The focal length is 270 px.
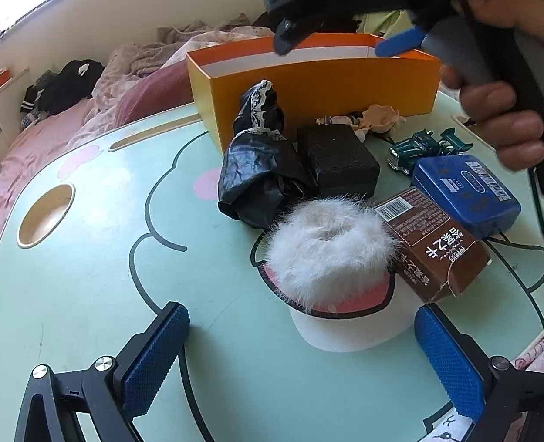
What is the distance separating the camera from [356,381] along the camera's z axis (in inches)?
4.10

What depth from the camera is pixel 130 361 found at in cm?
7.3

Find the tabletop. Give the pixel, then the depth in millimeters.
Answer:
[97,286], 129 millimeters

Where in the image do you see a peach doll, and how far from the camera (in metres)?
(380, 116), 0.220 metres

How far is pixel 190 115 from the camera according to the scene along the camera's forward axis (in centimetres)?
26.7

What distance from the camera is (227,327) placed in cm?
12.2

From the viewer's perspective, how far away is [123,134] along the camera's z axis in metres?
0.24

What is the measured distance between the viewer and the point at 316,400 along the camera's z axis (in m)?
0.10

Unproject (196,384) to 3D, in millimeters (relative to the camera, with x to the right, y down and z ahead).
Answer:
(-37, 73, 102)

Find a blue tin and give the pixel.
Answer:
(467, 195)

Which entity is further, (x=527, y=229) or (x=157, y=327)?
(x=527, y=229)

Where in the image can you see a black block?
(337,156)

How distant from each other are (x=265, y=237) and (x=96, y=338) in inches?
4.55

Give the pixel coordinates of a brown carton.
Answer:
[437,251]

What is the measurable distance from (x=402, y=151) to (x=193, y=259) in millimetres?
168

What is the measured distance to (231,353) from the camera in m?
0.11

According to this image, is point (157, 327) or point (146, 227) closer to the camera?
point (157, 327)

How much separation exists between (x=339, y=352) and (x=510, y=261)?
0.465 feet

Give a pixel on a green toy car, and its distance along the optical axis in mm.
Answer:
(422, 147), 181 mm

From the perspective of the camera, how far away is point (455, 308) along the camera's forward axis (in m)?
0.12

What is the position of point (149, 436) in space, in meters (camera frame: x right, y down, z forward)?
(-0.060, 0.095, 0.082)

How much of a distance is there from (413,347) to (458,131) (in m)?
0.27

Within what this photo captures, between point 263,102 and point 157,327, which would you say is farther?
point 263,102
